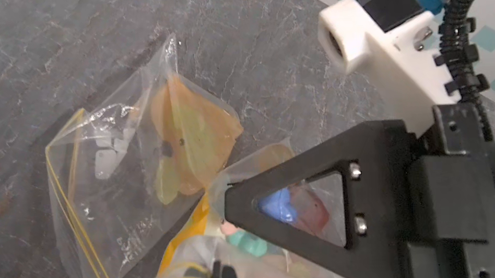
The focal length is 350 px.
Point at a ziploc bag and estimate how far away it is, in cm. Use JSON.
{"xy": [134, 157], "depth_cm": 37.4}
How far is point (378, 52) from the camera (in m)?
0.182
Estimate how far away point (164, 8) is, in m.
0.491
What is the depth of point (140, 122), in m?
0.391
